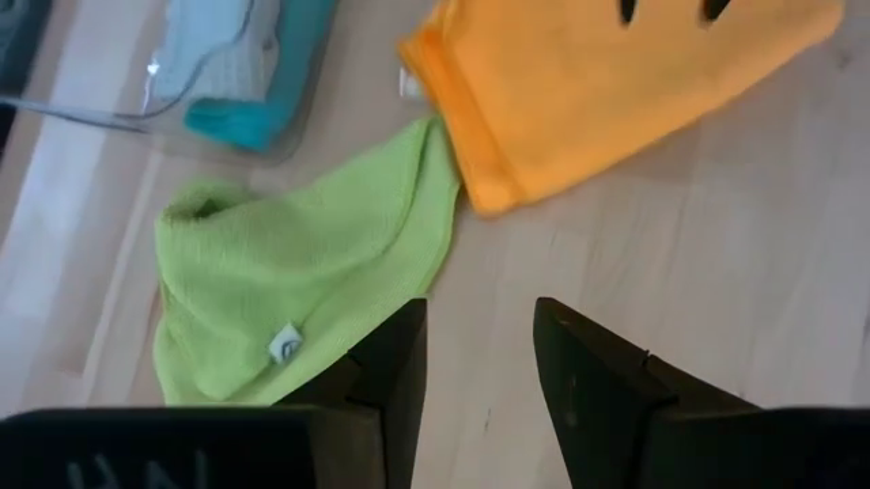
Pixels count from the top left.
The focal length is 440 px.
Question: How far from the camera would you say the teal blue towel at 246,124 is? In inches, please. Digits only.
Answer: 11.3

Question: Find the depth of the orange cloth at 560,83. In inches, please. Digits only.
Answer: 10.0

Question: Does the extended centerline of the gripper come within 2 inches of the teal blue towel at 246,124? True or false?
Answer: false

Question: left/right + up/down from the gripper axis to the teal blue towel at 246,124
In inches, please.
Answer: left: 5.4 and up: 1.4

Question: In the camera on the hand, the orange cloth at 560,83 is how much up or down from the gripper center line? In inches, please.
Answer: up: 2.3

